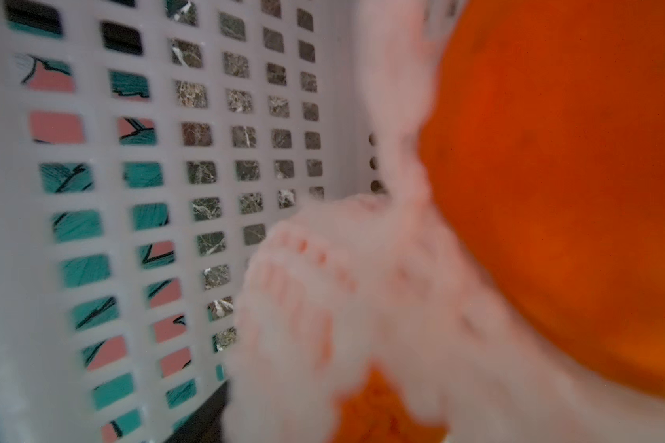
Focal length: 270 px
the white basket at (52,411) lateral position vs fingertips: 7.7 cm left
